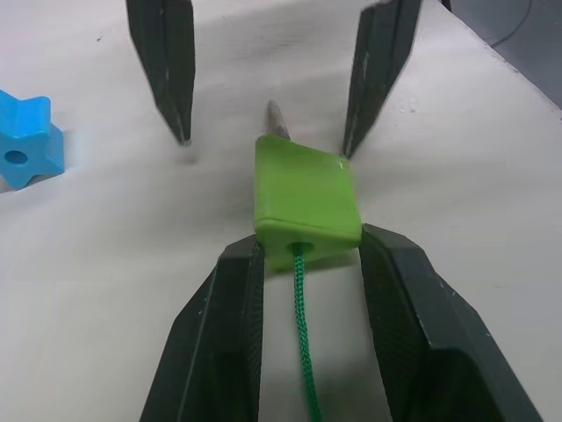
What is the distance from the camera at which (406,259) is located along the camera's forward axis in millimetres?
72

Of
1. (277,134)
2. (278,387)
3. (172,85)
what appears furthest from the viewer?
(277,134)

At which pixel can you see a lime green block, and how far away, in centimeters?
[306,200], 9.4 centimeters

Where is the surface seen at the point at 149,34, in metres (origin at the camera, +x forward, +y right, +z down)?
(0.106, -0.041, -0.054)

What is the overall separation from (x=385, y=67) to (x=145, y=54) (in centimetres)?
7.6

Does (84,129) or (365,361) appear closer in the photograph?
(365,361)

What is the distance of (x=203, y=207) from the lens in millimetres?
128

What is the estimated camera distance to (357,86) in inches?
4.53

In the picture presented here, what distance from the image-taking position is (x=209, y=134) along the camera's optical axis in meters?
0.15

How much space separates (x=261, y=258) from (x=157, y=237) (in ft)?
0.17

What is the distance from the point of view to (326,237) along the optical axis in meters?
0.09

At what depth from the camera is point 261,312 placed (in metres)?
0.08

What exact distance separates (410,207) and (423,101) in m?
0.06

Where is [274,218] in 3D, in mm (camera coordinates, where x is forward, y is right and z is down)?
(87, -2, 2)

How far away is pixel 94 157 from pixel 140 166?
0.03 metres

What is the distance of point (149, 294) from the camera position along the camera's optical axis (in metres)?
0.11

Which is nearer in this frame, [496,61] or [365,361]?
[365,361]

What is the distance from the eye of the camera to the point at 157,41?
108 millimetres
